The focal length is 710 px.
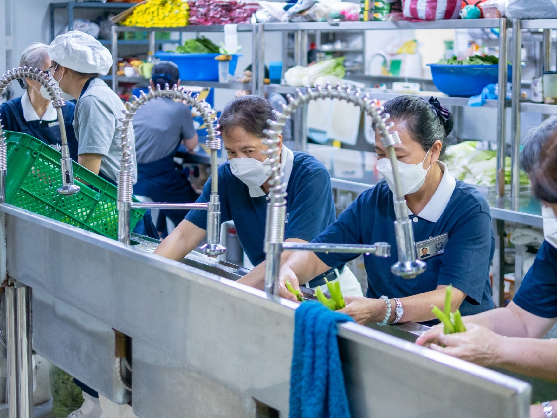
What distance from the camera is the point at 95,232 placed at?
7.32 feet

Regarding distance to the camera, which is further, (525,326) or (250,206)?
(250,206)

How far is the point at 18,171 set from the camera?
2.26 metres

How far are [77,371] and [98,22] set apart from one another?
21.3 ft

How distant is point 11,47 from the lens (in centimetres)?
726

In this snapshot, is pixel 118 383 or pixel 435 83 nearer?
pixel 118 383

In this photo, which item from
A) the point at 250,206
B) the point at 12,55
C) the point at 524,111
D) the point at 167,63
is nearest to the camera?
the point at 250,206

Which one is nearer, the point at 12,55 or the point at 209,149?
the point at 209,149

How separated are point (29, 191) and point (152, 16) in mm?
4028

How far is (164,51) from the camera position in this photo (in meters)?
6.83

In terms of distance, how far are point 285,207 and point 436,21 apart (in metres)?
2.87

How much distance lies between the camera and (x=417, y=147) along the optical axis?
1807 millimetres

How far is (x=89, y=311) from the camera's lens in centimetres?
174

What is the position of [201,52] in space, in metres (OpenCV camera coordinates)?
(-0.64, -1.30, 5.85)

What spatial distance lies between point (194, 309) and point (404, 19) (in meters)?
3.07

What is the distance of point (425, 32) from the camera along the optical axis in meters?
8.87

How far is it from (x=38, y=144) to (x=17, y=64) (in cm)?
560

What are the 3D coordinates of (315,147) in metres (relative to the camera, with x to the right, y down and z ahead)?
(0.29, -0.48, 5.52)

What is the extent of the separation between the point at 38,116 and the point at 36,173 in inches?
40.1

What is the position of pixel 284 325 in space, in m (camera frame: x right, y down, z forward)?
(0.01, 0.20, 1.23)

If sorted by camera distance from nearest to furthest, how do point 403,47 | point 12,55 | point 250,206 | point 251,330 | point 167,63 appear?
1. point 251,330
2. point 250,206
3. point 167,63
4. point 12,55
5. point 403,47

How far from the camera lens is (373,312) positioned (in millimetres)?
1638

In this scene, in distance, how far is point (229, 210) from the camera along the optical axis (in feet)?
7.47
